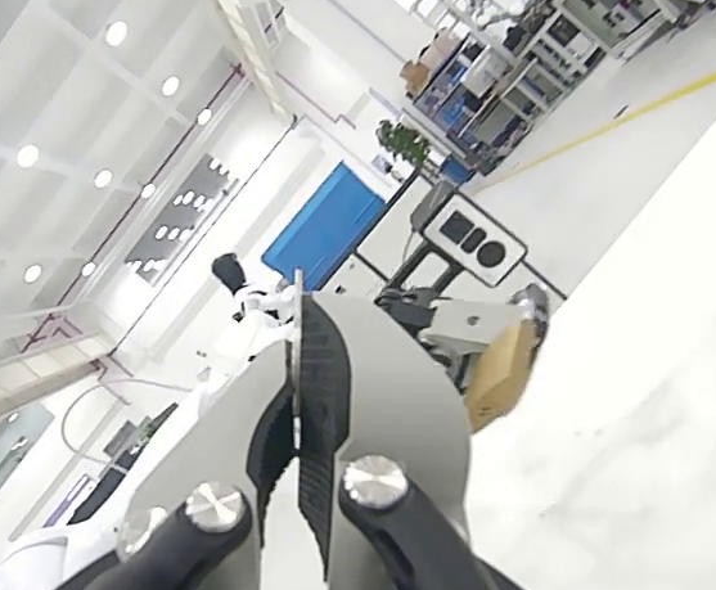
Q1. Compute the depth of the spot at (286, 166) in camera coordinates. Report lengths in cm.
A1. 672 cm.

Q2. Which object, the padlock located at (507, 369) or the spot at (180, 36), has more distance to the camera?
A2. The spot at (180, 36).

Q3. Estimate the distance that separates the spot at (100, 264) and the padlock located at (507, 369). Report lengths in cm.
A3. 676 cm.

Q4. Estimate the distance from the camera to the spot at (57, 171). Report lengths in cm.
A4. 516 cm.

Q5. Range to the spot at (419, 49) in cm?
A5. 542 cm.

Q6. From the camera, how far is the spot at (100, 264) in cm?
A6. 639 cm.

Q7. Depth to the spot at (5, 0), please. Report lengths in cm.
A7. 368 cm.

Q8. Estimate the real-world distance between the spot at (57, 171) and the spot at (286, 166). Report lengths in cm.
A8. 246 cm.

